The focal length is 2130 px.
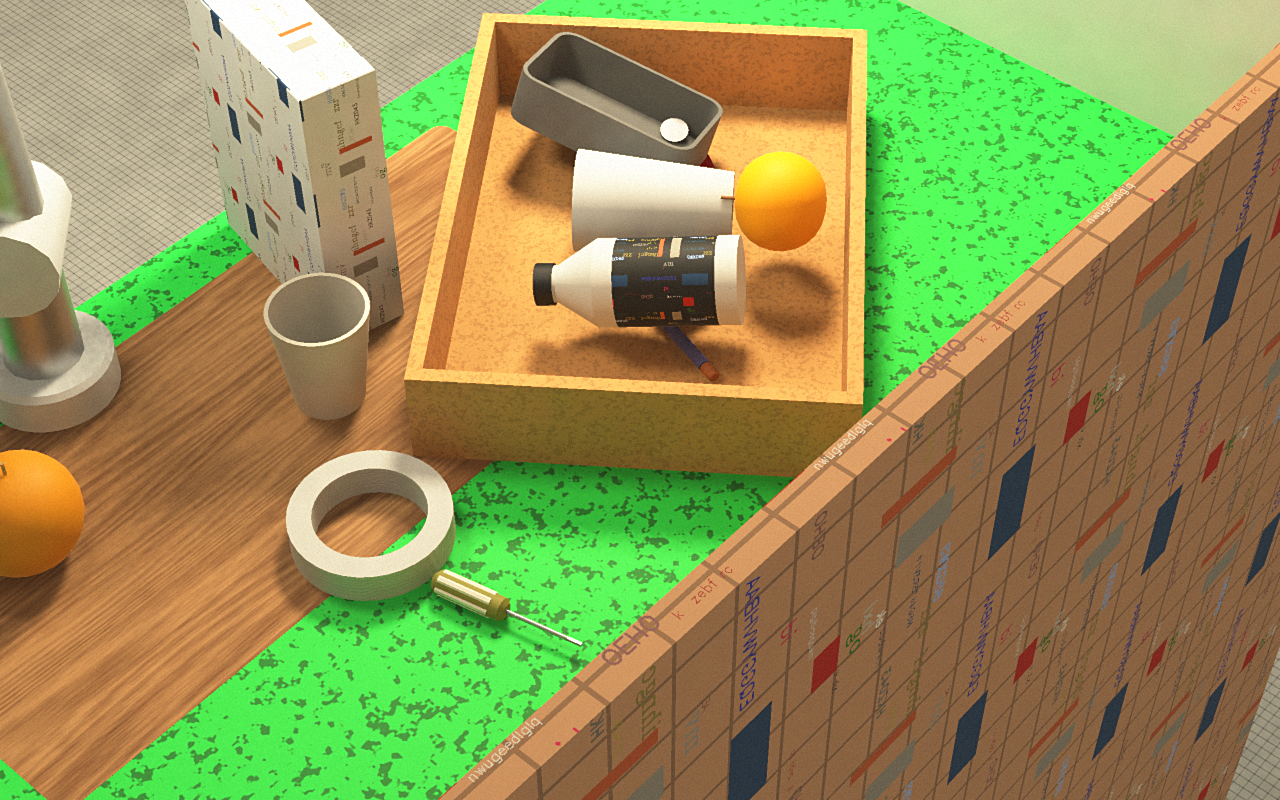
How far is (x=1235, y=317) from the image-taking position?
1308 millimetres

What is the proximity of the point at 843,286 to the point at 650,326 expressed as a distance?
0.164 m

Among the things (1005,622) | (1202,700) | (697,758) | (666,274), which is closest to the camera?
(697,758)

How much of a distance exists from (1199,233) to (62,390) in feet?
2.481

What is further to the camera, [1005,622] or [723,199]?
[723,199]

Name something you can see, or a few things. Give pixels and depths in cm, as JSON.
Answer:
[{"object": "cup", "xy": [647, 199], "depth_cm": 152.7}]

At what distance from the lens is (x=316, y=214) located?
1.430 metres

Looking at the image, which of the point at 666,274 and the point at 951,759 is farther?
the point at 666,274

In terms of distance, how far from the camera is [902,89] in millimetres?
1721

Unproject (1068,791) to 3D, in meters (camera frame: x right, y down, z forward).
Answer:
(0.321, 0.293, 1.594)

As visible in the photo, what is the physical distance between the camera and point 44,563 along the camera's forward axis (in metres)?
1.350

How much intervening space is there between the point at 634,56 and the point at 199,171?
141.8 cm

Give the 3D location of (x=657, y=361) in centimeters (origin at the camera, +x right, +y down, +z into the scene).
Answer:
(1.2, -2.7, 150.7)

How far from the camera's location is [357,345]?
142.9 cm

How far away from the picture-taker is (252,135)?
4.822 ft

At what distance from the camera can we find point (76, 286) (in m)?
2.798

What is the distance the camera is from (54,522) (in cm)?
133.9

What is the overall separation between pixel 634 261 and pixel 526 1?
1.847 meters
